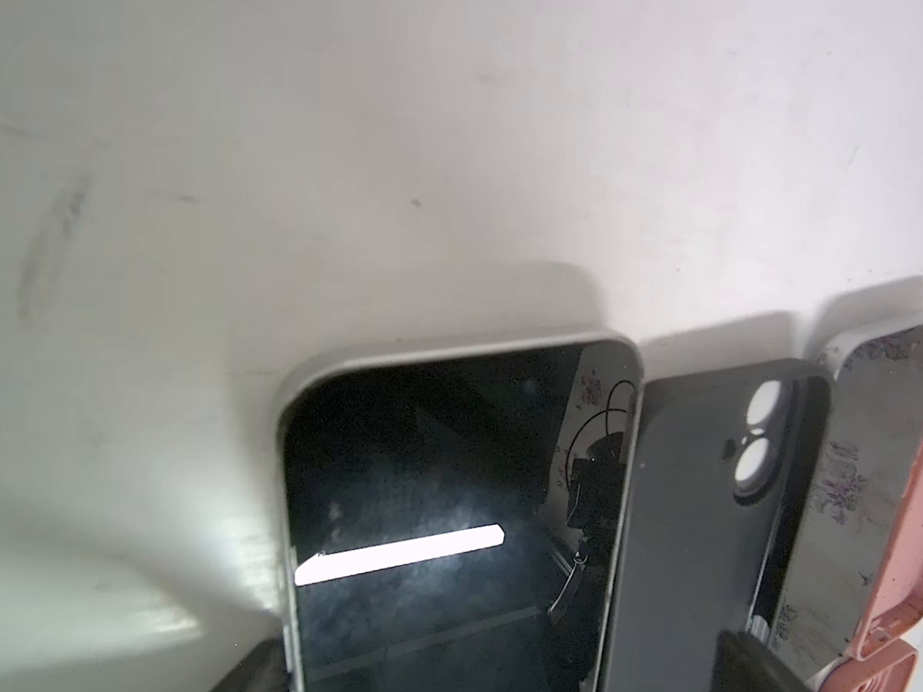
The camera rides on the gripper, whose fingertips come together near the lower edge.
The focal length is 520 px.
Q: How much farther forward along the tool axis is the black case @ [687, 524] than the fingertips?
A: approx. 4.7 cm
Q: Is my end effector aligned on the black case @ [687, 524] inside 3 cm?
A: no
